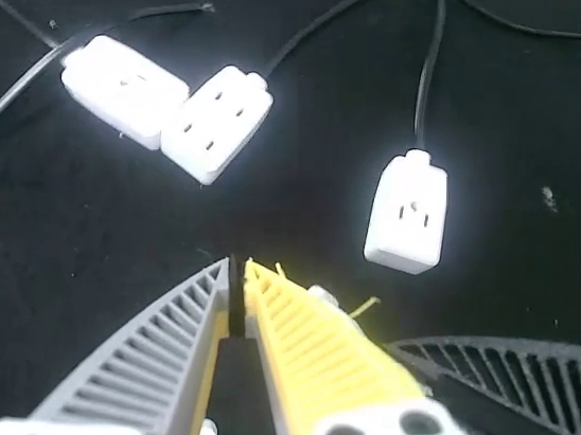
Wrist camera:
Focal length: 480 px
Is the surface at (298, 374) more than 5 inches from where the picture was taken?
no
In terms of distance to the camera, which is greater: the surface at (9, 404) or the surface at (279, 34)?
surface at (279, 34)
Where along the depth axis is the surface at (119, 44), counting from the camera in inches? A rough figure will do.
9
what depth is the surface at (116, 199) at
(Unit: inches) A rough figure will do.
8
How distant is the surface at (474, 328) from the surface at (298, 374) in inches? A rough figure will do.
7
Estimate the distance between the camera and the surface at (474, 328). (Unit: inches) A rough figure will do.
9
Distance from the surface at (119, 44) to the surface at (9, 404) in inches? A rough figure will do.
6
